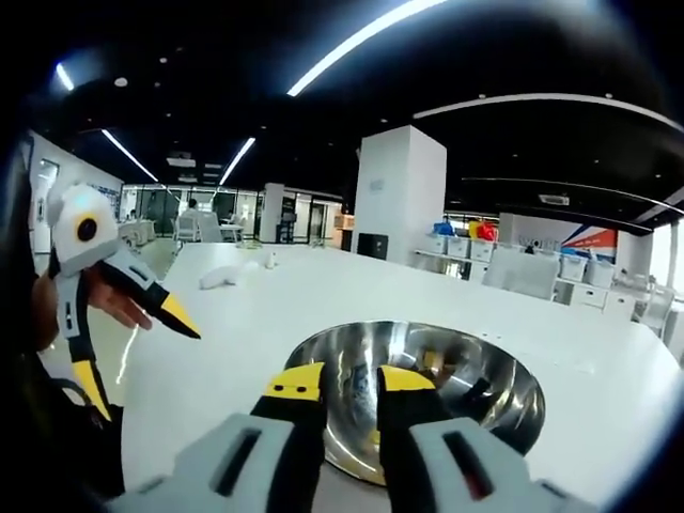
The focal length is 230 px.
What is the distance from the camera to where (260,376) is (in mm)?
237

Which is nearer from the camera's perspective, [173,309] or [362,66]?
[173,309]

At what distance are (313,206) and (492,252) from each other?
14.926 ft

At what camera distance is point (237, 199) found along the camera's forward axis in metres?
5.739

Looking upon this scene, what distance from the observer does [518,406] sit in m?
0.099

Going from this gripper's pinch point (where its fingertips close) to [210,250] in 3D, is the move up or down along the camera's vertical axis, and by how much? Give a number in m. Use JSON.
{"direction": "up", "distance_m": 0.096}

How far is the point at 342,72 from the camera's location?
6.449 ft

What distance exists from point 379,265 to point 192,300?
0.959 meters

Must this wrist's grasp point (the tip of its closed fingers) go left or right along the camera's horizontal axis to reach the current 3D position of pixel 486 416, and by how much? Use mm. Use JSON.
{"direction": "right", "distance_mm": 92}

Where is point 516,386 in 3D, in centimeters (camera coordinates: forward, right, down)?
(12.1, 13.0, 10.2)

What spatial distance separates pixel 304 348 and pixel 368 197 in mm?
3347

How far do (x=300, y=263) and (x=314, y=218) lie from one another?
4761 mm

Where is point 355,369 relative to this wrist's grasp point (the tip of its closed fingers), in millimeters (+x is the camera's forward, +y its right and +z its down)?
(66, -8, 49)

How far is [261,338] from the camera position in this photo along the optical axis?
0.333 m

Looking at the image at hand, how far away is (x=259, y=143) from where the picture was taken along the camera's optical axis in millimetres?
4031

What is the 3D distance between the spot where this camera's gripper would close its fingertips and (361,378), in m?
0.084

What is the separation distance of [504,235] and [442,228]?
19.258 ft

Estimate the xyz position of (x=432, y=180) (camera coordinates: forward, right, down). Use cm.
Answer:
(312.9, 121.3, -118.0)

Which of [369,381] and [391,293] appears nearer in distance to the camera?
[369,381]

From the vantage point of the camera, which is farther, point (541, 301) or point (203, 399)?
point (541, 301)

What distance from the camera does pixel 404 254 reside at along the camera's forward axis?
288.5 centimetres

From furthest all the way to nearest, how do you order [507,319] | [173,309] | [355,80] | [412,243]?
[412,243]
[355,80]
[507,319]
[173,309]

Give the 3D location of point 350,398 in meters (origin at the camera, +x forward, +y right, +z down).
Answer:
(0.171, -0.002, 0.124)

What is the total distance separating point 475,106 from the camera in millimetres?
2089

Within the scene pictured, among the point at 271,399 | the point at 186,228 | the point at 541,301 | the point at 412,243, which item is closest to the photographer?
the point at 271,399

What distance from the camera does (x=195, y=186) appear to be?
17.212 ft

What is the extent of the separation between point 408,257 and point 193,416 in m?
2.948
